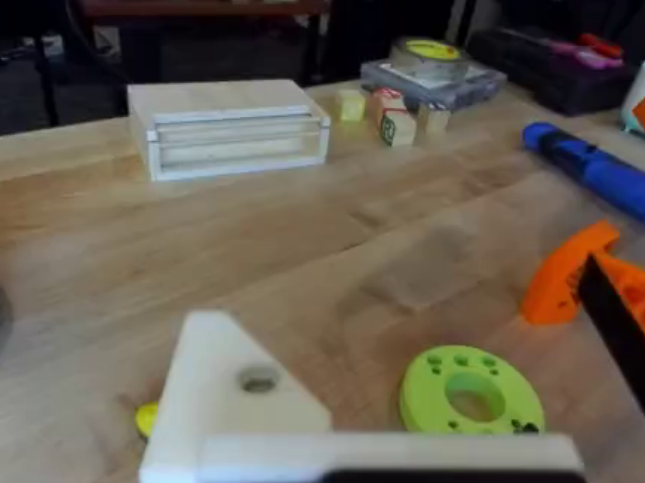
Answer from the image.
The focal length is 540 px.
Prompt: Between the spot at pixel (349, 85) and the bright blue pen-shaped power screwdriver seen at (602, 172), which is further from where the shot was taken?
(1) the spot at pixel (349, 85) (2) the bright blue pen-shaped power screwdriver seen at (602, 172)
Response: 1

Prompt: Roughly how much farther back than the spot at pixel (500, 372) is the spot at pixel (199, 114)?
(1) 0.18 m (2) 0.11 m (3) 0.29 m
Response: 1

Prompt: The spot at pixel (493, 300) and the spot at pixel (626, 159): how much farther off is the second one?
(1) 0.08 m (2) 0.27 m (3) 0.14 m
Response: 2

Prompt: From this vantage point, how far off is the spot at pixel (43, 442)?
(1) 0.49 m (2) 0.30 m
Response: 2

